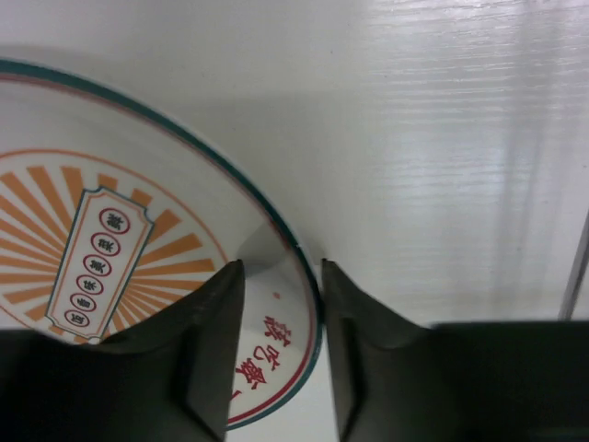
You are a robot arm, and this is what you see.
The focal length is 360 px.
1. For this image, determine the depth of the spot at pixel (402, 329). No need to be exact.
Along the camera's viewing axis, the spot at pixel (402, 329) is 8 centimeters out.
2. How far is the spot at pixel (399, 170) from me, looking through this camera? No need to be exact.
As far as I can tell, the spot at pixel (399, 170) is 13 centimeters from the camera.
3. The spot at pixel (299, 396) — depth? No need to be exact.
The spot at pixel (299, 396) lies at roughly 21 centimeters from the camera.
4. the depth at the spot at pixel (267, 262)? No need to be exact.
The spot at pixel (267, 262) has a depth from the camera of 14 centimeters.
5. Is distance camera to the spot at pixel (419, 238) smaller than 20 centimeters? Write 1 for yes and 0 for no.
1
